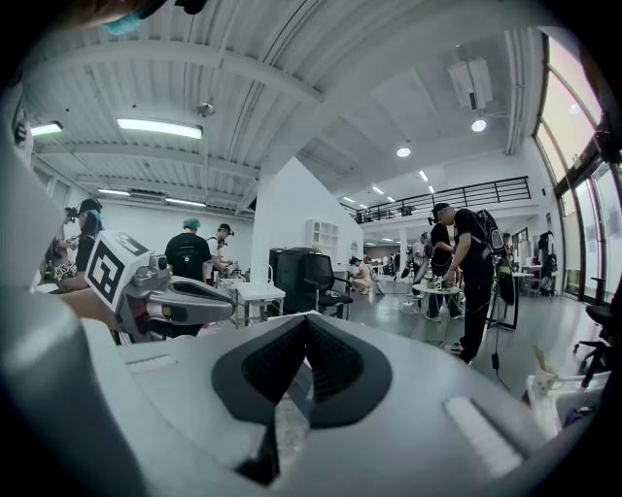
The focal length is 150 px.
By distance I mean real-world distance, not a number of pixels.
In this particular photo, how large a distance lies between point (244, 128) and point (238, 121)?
139 mm

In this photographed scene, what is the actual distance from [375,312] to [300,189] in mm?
3072

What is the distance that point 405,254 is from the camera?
4.991m

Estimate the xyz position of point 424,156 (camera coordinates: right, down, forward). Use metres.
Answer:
(4.404, -3.401, 4.233)

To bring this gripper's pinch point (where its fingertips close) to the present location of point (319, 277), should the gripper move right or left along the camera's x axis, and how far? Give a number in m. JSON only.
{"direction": "right", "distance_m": 0.158}

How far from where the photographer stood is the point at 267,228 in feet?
7.627

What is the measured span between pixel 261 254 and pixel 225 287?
2.551 ft

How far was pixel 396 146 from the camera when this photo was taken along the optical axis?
4.520 metres

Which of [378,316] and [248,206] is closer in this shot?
[378,316]

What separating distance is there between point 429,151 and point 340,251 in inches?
201.14

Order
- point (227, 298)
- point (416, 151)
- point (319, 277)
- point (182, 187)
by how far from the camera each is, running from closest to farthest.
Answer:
point (227, 298) → point (319, 277) → point (182, 187) → point (416, 151)

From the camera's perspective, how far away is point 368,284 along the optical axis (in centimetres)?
344.8

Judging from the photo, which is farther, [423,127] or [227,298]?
[423,127]

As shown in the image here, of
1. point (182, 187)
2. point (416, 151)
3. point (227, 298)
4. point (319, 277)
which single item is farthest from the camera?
point (416, 151)

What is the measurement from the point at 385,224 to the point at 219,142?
5.973 metres

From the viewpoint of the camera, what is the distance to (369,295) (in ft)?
10.975

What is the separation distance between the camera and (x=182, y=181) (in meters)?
2.880

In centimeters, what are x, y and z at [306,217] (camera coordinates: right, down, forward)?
(-4.0, -68.6, 353.6)

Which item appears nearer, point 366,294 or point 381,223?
point 366,294

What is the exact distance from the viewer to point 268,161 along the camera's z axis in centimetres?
218.5

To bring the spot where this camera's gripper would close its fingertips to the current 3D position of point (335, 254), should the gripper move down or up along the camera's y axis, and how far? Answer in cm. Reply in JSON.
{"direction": "down", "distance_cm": 18.7}

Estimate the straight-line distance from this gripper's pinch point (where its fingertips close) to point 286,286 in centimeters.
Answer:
206.3

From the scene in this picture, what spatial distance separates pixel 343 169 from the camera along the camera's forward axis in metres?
6.618

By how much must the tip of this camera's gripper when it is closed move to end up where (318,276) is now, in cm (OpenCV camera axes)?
(14.5, 36.1, 189.2)

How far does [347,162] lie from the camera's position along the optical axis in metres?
6.102

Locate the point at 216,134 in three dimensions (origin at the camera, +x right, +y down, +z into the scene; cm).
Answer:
(-128.7, -156.8, 157.0)

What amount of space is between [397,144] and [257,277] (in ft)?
21.040
